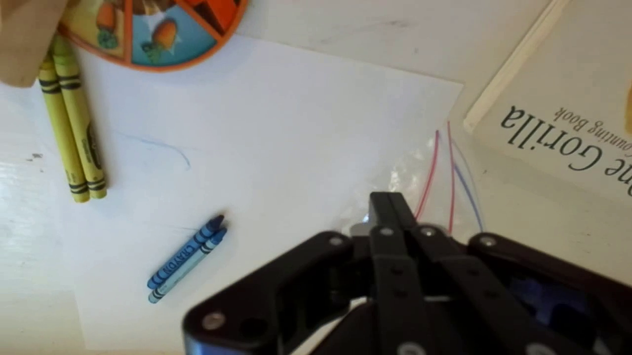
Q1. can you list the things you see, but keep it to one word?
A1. crayons

Q2. In this picture, how far from the camera is the paper at (247, 148)? Measure in m. Reply in plain English.
A2. That's 0.207 metres.

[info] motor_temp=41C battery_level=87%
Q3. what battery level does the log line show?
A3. 87%

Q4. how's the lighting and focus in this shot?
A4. it's bright and a bit washed out on the left, with a slightly soft focus.

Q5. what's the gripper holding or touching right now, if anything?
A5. maybe a clear plastic bag, hard to tell

